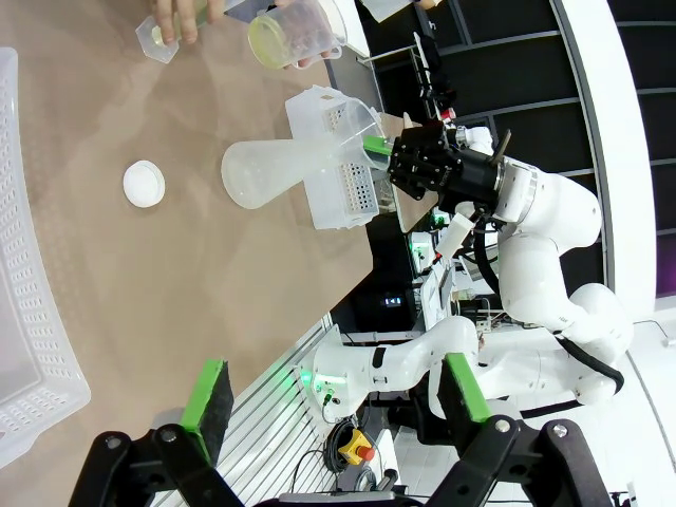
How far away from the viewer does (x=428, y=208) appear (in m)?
2.33

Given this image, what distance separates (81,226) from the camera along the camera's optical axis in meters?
0.32

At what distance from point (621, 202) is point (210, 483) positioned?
5.24 meters

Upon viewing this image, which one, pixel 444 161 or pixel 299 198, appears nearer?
pixel 444 161

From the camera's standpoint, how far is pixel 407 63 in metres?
4.30

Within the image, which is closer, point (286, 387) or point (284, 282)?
point (284, 282)

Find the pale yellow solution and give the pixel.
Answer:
(277, 43)

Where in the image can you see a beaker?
(301,23)

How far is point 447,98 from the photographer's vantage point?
13.500 ft

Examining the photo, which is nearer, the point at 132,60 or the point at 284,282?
the point at 132,60

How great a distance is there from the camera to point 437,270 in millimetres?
2199

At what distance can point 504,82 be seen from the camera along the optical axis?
163.65 inches

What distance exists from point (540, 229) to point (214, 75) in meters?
0.54

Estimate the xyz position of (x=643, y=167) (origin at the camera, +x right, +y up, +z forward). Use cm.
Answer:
(382.3, 115.5, 355.0)

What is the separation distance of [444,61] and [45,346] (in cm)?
514.0

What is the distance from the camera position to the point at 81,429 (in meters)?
0.28

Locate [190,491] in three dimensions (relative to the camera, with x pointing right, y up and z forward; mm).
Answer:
(-37, -59, 80)

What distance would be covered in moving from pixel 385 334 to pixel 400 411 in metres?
1.42

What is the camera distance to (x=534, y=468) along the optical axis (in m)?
0.10
